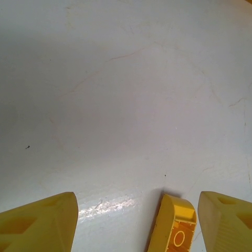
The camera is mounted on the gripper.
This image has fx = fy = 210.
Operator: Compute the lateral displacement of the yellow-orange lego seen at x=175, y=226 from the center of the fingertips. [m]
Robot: 0.034 m to the right
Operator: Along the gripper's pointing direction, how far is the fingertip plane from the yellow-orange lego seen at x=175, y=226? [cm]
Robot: 5.2 cm
